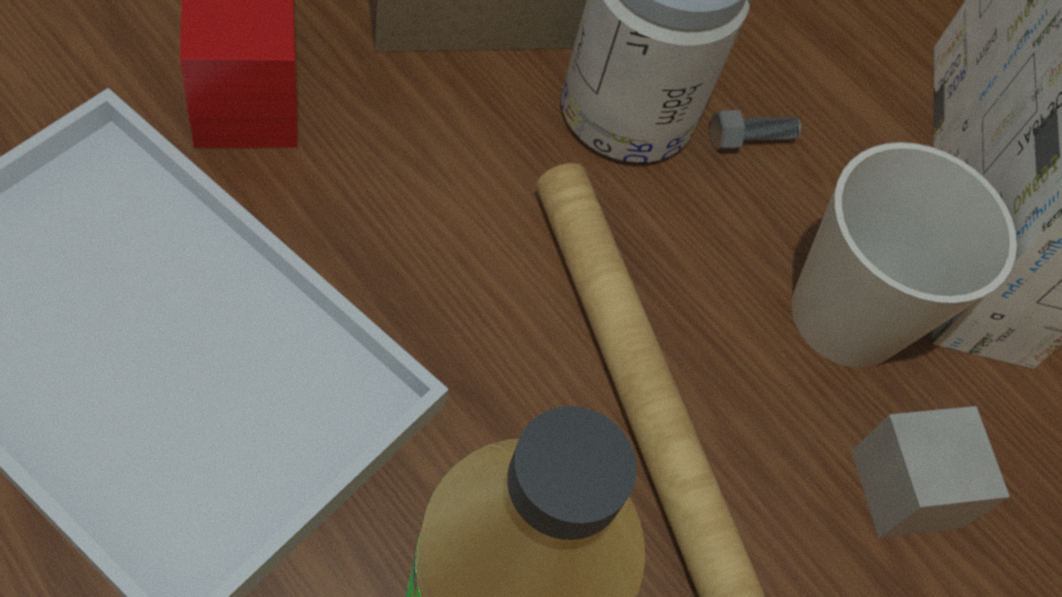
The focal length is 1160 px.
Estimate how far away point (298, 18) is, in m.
0.605
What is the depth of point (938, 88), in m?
0.643
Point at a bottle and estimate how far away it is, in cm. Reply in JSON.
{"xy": [536, 516], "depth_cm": 27.8}
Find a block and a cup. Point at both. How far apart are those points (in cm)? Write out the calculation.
Block: at (928, 472), depth ~ 48.5 cm
Cup: at (909, 240), depth ~ 55.1 cm
Difference across the image ~ 10.1 cm
Depth difference = 55.1 - 48.5 = 6.6 cm
Total distance = sqrt(difference across the image**2 + depth difference**2) = sqrt(10.1**2 + 6.6**2) = 12.1 cm
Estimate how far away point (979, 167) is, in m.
0.561
